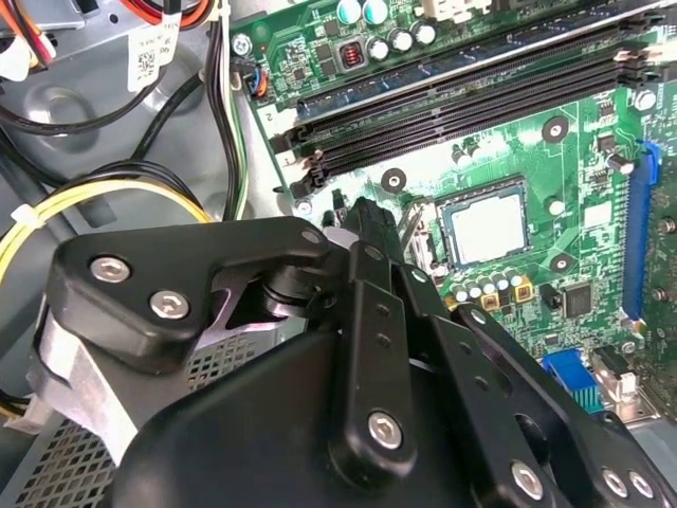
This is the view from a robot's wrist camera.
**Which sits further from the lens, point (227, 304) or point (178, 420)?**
Point (227, 304) is the more distant one.

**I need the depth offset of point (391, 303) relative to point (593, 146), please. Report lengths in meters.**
Roughly -0.095 m.

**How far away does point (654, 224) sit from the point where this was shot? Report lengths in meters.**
Somewhere near 0.197 m.

